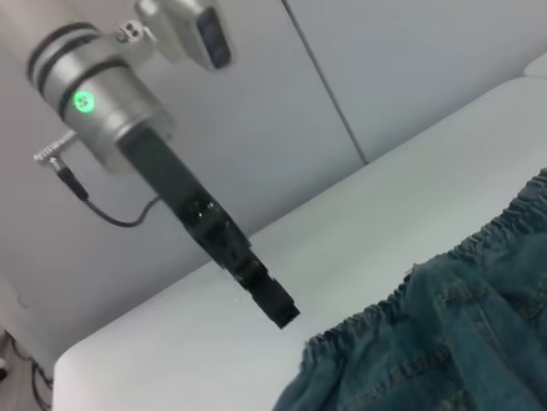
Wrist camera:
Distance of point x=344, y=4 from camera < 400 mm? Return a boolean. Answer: False
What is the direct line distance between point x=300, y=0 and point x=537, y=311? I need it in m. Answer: ~0.440 m
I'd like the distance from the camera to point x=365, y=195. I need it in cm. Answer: ~74.9 cm
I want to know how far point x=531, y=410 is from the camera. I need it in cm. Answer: ~33.5 cm
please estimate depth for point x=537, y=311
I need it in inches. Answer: ~16.0 in
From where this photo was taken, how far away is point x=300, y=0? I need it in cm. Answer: ~74.4 cm
